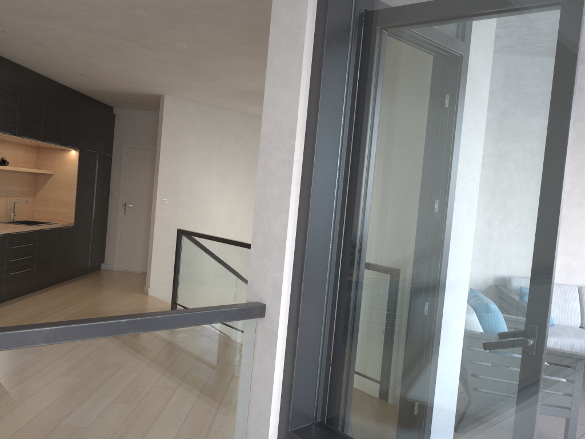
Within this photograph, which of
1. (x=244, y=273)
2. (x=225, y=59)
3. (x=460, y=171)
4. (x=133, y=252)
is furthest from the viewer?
(x=133, y=252)

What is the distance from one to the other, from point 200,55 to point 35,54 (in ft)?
6.06

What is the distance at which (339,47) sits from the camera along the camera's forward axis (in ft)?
6.00

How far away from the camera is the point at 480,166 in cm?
148

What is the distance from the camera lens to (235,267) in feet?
17.1

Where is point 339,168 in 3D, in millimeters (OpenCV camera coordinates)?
(175, -189, 1876)

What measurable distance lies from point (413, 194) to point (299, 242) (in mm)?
447

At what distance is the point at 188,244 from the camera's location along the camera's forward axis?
5883 mm

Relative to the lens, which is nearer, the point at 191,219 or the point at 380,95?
the point at 380,95

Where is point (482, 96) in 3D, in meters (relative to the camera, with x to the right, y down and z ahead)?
(0.56, -0.36, 1.48)

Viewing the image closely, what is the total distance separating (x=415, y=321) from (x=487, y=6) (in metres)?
0.97

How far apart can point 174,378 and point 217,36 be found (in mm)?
3010

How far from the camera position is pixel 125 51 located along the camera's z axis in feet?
15.3

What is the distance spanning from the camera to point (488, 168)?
1.46m

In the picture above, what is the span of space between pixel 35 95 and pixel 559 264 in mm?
6169

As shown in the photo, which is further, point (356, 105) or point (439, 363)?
point (356, 105)

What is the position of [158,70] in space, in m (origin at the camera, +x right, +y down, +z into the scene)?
(-1.41, -1.57, 5.32)

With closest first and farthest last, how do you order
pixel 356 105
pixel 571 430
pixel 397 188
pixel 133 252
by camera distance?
pixel 571 430, pixel 397 188, pixel 356 105, pixel 133 252

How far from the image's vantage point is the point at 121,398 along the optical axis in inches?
61.3

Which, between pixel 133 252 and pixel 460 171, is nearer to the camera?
pixel 460 171

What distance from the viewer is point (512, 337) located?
1396 mm

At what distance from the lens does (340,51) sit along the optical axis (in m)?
1.84

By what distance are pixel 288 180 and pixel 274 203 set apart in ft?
0.37
